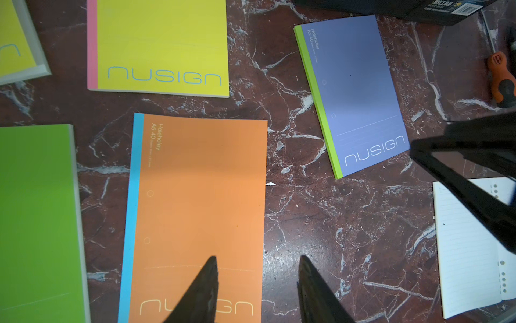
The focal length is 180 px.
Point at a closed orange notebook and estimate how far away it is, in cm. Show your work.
Position in the image: (195, 196)
Endpoints: (126, 217), (263, 225)
Apparent size = √((263 - 126)² + (225 - 217)²) = 137 px
Actual size ≈ 14.9 cm
Distance = focal length × actual size / apparent size = 180 × 14.9 / 137 = 19.6 cm
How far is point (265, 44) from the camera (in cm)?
24.7
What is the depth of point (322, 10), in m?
0.28
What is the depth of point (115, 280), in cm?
19.0
